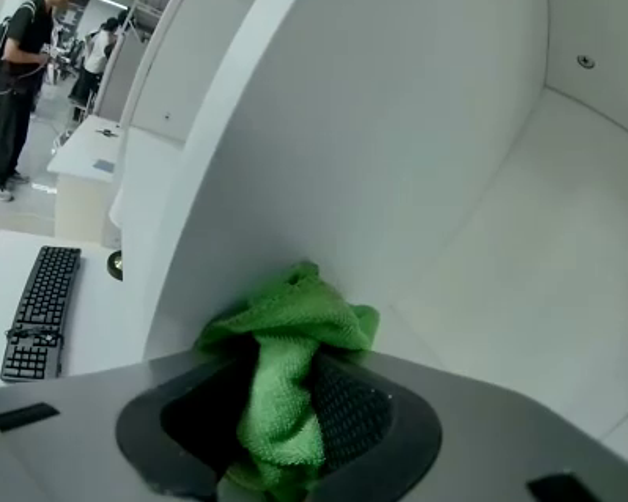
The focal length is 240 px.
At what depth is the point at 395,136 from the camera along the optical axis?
0.079 metres

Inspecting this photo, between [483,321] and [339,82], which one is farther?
[483,321]

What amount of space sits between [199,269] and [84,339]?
0.628 metres

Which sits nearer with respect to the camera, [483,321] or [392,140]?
[392,140]

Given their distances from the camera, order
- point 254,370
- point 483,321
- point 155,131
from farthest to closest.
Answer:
point 155,131
point 483,321
point 254,370

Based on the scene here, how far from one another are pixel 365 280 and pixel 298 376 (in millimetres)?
77

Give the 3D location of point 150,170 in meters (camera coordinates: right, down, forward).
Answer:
(-0.197, -0.095, 0.238)

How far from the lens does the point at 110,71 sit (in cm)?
145.8

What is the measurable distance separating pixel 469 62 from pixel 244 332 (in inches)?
6.00

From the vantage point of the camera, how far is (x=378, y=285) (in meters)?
0.177

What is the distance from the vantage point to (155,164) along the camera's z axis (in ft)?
0.842

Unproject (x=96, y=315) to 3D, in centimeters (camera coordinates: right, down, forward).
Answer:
(-54.3, 18.0, 45.9)

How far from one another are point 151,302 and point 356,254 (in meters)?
0.094

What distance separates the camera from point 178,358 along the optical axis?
7.9 cm

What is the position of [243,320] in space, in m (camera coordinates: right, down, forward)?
(-0.029, 0.029, 0.096)

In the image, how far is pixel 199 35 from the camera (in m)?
0.270

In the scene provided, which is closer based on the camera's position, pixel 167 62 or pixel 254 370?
pixel 254 370

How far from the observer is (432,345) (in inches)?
8.86

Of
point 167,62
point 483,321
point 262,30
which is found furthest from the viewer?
point 167,62

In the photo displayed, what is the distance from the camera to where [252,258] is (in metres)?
0.081

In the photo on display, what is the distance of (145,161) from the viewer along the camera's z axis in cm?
24.9

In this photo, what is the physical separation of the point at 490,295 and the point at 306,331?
19.2cm

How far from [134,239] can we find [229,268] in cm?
13.2
